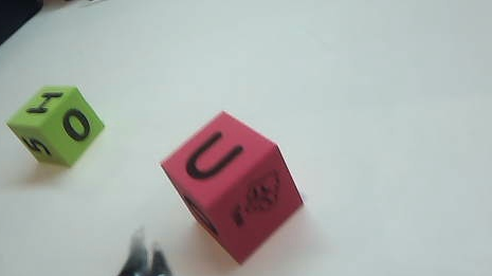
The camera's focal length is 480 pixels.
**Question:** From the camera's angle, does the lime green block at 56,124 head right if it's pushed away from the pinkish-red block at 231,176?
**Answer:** no

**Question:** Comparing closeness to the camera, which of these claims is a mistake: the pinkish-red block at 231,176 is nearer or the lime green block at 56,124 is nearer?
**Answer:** the lime green block is nearer

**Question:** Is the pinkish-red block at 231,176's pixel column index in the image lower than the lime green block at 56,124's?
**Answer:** no

